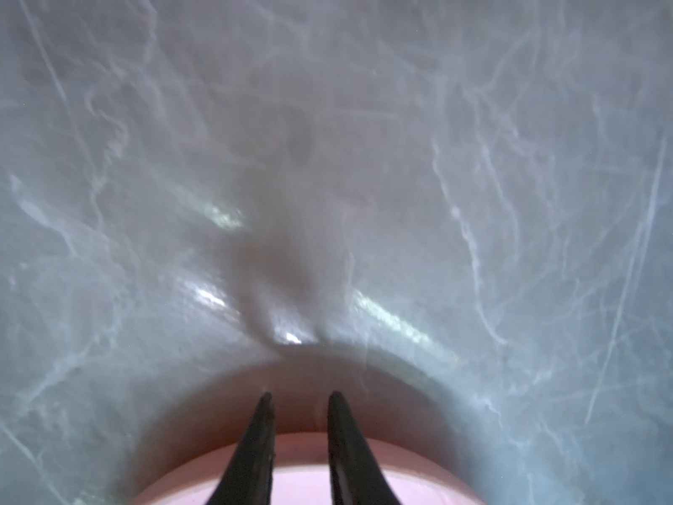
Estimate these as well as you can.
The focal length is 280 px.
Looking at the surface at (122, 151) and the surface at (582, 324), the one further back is the surface at (582, 324).
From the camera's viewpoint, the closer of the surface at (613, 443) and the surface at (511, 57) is the surface at (511, 57).
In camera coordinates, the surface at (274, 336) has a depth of 0.11 metres.
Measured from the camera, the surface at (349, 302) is 0.11 metres away.
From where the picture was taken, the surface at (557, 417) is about 0.15 metres away.
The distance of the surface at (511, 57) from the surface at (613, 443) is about 0.18 metres.
